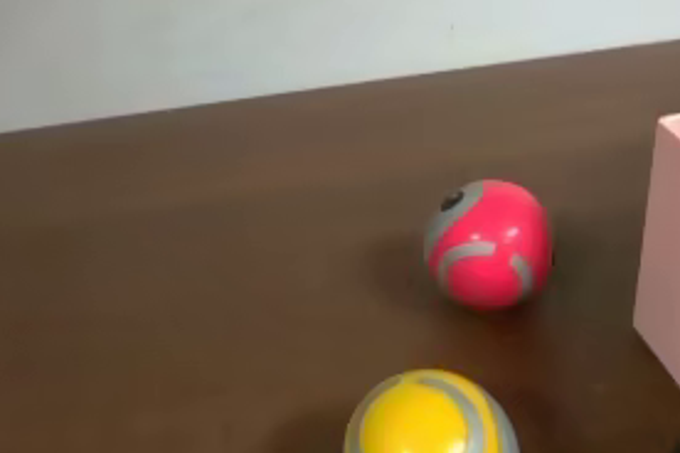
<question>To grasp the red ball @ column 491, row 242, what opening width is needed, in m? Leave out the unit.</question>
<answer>0.055</answer>
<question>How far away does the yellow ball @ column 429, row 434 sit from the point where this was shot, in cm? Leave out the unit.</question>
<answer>25.0</answer>
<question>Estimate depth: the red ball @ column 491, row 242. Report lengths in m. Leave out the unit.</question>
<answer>0.348</answer>
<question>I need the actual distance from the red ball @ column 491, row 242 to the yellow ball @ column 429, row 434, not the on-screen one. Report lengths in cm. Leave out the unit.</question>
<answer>12.0</answer>
